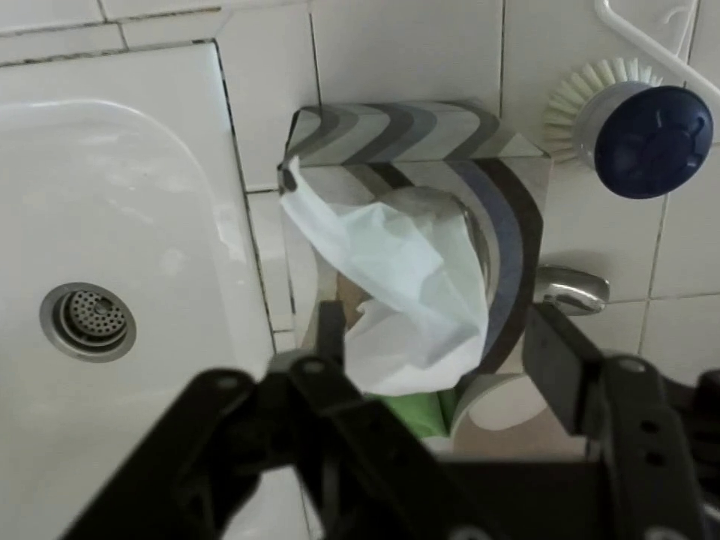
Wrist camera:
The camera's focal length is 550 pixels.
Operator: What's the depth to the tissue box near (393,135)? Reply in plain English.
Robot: Looking through the camera, the tissue box near (393,135) is about 26.8 centimetres away.
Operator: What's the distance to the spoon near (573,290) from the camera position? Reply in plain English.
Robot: The camera sees the spoon near (573,290) at a depth of 37.9 centimetres.
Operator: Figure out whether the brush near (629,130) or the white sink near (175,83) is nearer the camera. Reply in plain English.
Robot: Between the white sink near (175,83) and the brush near (629,130), the one that comes first in depth is the brush.
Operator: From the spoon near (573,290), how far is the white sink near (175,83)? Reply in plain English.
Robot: The direct distance between the spoon near (573,290) and the white sink near (175,83) works out to 29.0 centimetres.
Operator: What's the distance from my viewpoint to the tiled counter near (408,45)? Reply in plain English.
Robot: The tiled counter near (408,45) is at a depth of 32.7 centimetres.
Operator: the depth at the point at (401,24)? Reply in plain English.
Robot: Seen from the camera, the point at (401,24) lies at a depth of 32.2 centimetres.
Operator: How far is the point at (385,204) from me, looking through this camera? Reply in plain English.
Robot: The point at (385,204) sits 22.4 centimetres from the camera.
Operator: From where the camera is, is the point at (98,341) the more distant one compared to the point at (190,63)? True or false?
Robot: True
